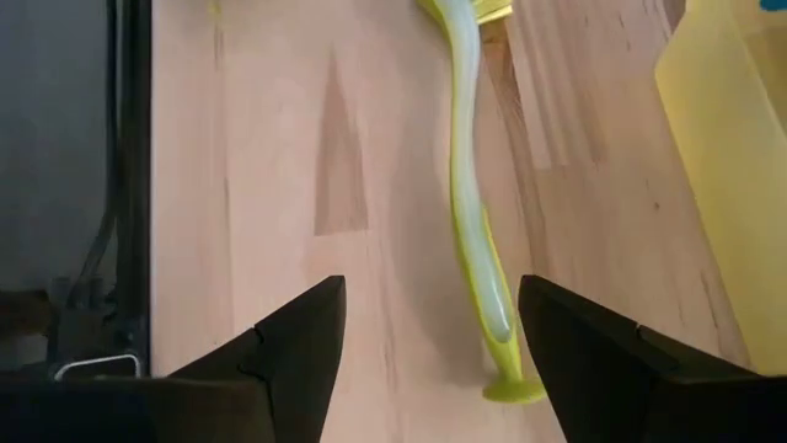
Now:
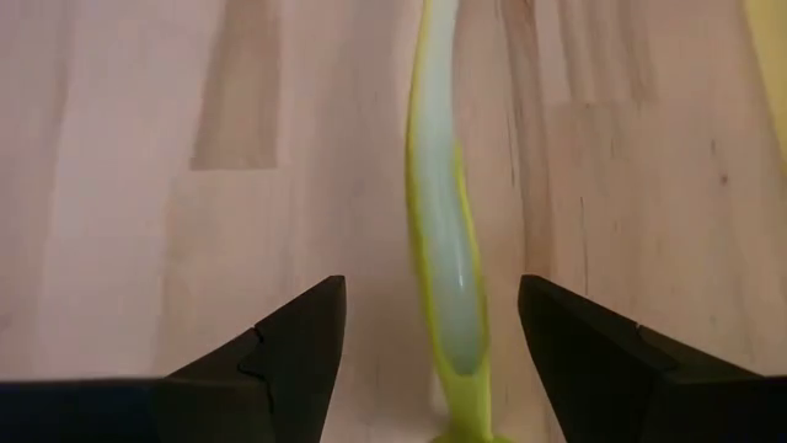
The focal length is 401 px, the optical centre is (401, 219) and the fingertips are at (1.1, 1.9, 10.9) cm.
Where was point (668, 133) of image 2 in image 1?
[617, 180]
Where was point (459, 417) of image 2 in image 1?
[502, 368]
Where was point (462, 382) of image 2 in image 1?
[502, 346]
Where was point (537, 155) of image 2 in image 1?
[534, 205]
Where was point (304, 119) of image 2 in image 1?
[382, 196]
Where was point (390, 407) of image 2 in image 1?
[459, 369]
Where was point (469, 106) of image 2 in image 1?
[487, 178]
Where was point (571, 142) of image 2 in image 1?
[555, 193]
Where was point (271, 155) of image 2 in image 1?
[364, 221]
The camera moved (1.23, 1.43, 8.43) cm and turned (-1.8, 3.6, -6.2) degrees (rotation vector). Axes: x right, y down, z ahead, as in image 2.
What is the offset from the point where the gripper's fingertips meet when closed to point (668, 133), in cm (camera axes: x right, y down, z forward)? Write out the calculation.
Same point in image 1: (617, 180)
Lens distortion: small
Without the rotation = (617, 180) rotated by (1.8, -3.6, 6.2) degrees = (590, 190)
Disparity in x = 590 - 668 = -78 px
Pixels from centre = 590 - 401 = 189 px
Depth = (focal length * move right - pixels from centre * move ahead) / disparity = (401 * 1.23 - 189 * 8.43) / (-78) = (493.23 - 1593.27) / (-78) = -1100.04 / (-78) = 14.1 cm
Right of the camera = (x - centre x) * depth / focal length = (668 - 401) * 14.1 / 401 = 9.4 cm
Down from the camera = (y - centre y) * depth / focal length = (133 - 219) * 14.1 / 401 = -3.0 cm
Offset = (right, down, depth) - fingertips = (9.4, -3.0, 14.1) - (1.1, 1.9, 10.9) = (8.3, -4.9, 3.2) cm
Would the fingertips close on that exact spot? no
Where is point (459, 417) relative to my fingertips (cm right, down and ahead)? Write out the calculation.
Same point in image 1: (502, 368)
Lens distortion: small
Without the rotation = (502, 368) rotated by (1.8, -3.6, 6.2) degrees = (459, 361)
Disparity in y = 361 - 417 = -56 px
Pixels from centre = 361 - 219 = 142 px
Depth = (focal length * move down - pixels from centre * move ahead) / disparity = (401 * 1.43 - 142 * 8.43) / (-56) = (573.43 - 1197.06) / (-56) = -623.63 / (-56) = 11.1 cm
Right of the camera = (x - centre x) * depth / focal length = (459 - 401) * 11.1 / 401 = 1.6 cm
Down from the camera = (y - centre y) * depth / focal length = (417 - 219) * 11.1 / 401 = 5.5 cm
Offset = (right, down, depth) - fingertips = (1.6, 5.5, 11.1) - (1.1, 1.9, 10.9) = (0.5, 3.6, 0.2) cm
Would the fingertips close on that exact spot? no
